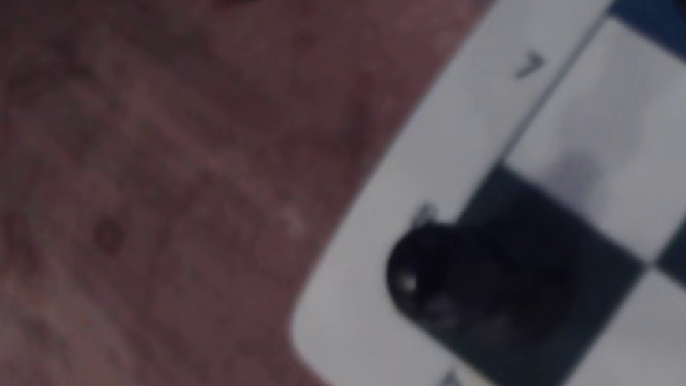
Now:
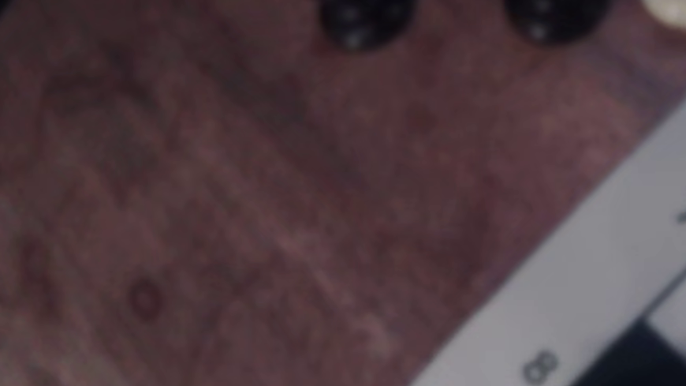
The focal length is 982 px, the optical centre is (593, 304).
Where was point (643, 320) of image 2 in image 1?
[501, 163]
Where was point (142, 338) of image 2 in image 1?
[109, 268]
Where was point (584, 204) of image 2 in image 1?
[440, 79]
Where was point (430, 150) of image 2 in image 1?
[314, 64]
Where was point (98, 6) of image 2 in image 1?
[40, 13]
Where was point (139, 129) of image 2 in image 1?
[86, 101]
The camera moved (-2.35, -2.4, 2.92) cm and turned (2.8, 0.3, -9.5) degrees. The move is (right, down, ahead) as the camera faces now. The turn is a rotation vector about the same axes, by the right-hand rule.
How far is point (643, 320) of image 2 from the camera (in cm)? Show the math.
In image 1: (501, 163)
Lens distortion: small
With the camera's turn undone = (501, 163) rotated by (-2.8, -0.3, 9.5) degrees = (517, 198)
Disparity in x = 517 − 643 = -126 px
Pixels from centre = 517 − 593 = -76 px
Depth = (focal length × move right − pixels from centre × move ahead) / disparity = (982 × (-2.35) − (-76) × 2.92) / (-126) = (-2307.7 − (-221.92)) / (-126) = -2085.78 / (-126) = 16.6 cm
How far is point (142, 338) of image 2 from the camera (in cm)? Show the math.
In image 1: (109, 268)
Lens distortion: too large to triangulate
Depth by eye ≈ 17.6 cm
